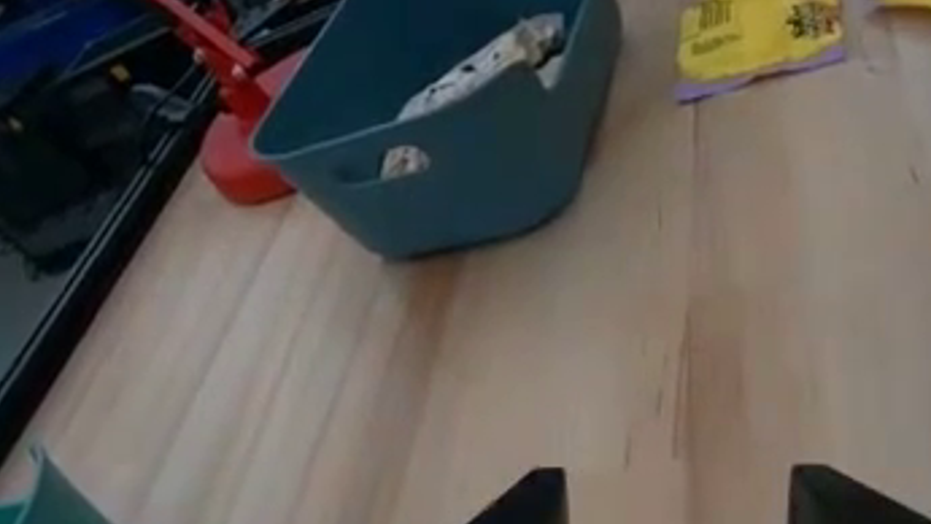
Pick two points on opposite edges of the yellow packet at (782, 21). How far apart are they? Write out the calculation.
True size ~ 7.8 cm
Edge pixels: (679, 49), (841, 6)
Size in pixels = sqrt((841 - 679)**2 + (49 - 6)**2) = 168 px
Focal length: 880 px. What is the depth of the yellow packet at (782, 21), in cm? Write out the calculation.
Distance from the camera = focal length * true size / size in pixels = 880 * 7.8 / 168 = 40.9 cm
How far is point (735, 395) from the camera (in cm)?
29.2
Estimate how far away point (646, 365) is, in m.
0.32
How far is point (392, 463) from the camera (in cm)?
33.9
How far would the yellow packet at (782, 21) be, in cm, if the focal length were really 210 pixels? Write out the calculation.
Distance from the camera = focal length * true size / size in pixels = 210 * 7.8 / 168 = 9.8 cm
